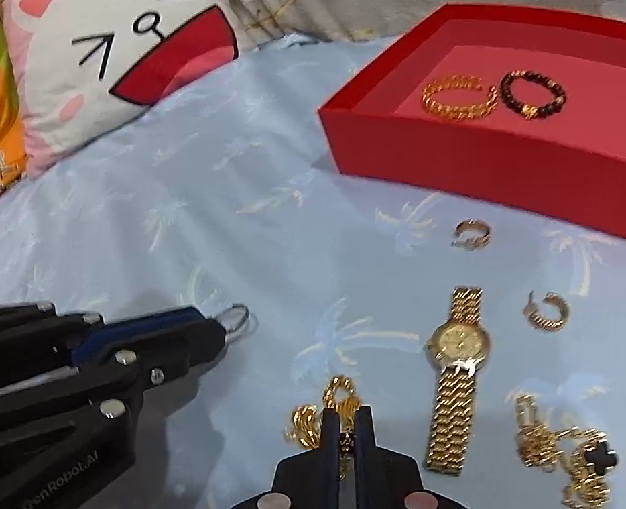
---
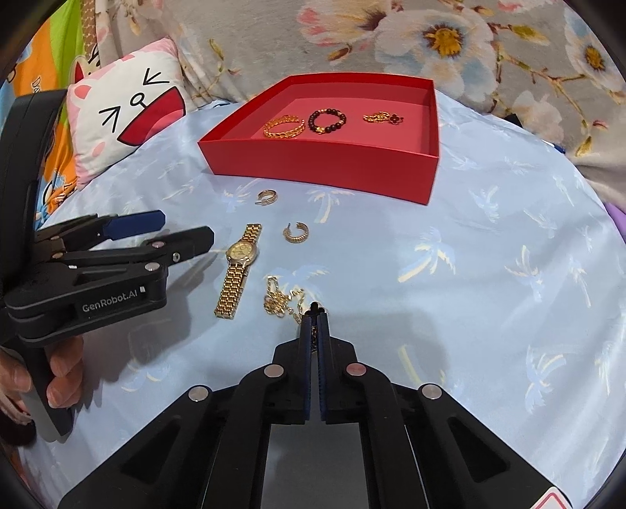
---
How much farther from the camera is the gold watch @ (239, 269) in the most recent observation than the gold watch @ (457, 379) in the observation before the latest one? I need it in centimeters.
2.3 cm

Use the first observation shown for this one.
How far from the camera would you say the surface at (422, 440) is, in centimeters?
roughly 12.4 cm

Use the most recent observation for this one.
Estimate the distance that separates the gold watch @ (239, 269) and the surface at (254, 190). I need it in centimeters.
roughly 10.0 cm

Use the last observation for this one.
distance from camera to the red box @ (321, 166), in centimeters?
roughly 19.7 cm

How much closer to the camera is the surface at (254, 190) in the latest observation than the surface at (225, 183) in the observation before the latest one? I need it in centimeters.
6.8 cm

